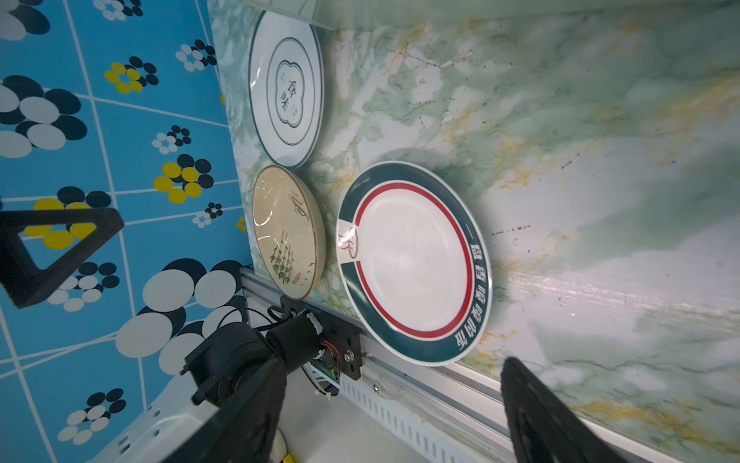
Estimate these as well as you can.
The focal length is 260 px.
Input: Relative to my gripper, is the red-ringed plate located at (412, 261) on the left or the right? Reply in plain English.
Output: In the photo, the red-ringed plate located at (412, 261) is found to the right of the gripper.
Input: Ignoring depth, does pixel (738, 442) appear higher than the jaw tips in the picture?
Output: No.
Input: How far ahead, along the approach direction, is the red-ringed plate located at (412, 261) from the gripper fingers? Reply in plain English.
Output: Moving straight along its axis, the tool tip reaches the level of the red-ringed plate located at (412, 261) after 0.148 m.
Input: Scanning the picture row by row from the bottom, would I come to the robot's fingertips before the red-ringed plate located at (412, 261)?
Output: Yes.
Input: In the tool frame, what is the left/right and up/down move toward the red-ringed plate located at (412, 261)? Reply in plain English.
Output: The in-plane displacement from the gripper axis to the red-ringed plate located at (412, 261) amounts to 0.026 m right and 0.052 m down.
